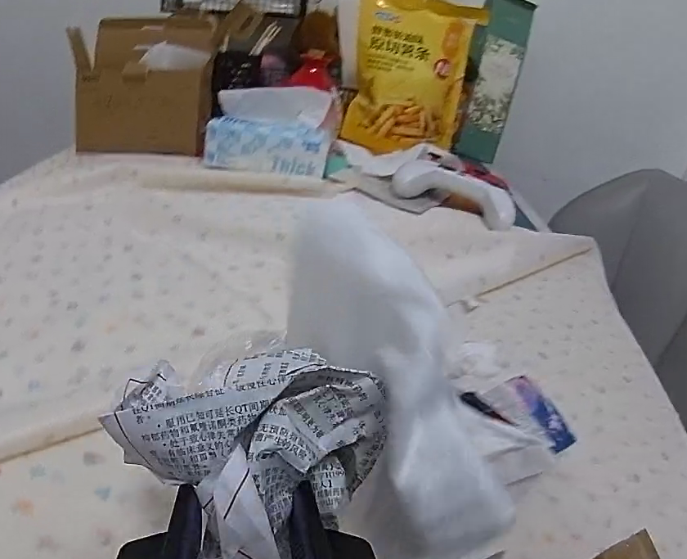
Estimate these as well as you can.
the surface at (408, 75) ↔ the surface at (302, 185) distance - 37.9 centimeters.
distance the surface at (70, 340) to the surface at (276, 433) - 21.5 centimeters.
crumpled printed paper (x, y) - (250, 438)
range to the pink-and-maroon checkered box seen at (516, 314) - Not in frame.
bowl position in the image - No bowl in this image.
